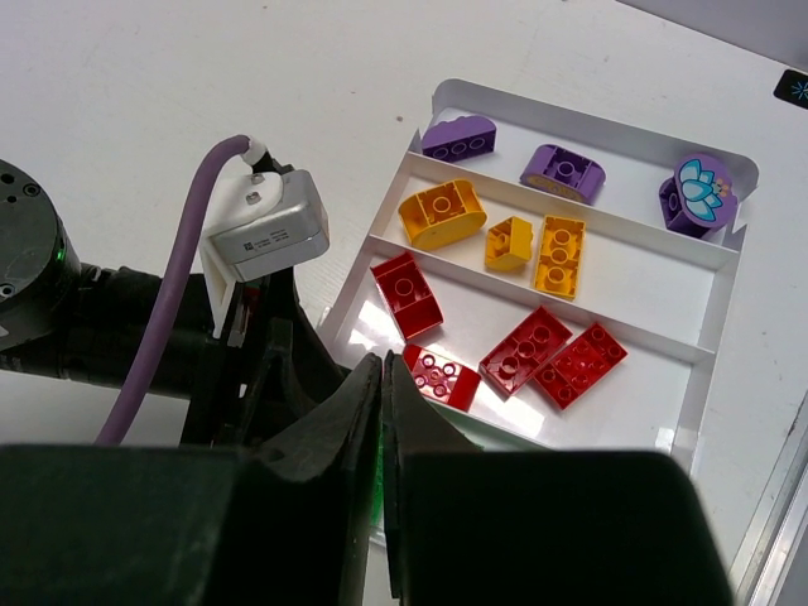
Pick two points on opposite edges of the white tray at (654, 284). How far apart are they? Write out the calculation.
Physical size ≈ 26.7 cm
Edge pixels: (368, 235), (721, 330)
Size in pixels = √((721 - 368)² + (330 - 235)²) = 366 px
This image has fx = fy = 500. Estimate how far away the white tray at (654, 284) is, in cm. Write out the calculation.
Depth = focal length × physical size / size in pixels = 500 × 26.7 / 366 = 36.5 cm
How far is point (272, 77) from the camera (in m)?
0.485
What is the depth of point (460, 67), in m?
0.468
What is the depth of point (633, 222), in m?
0.380
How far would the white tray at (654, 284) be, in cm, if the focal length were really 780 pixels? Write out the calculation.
Depth = focal length × physical size / size in pixels = 780 × 26.7 / 366 = 56.9 cm
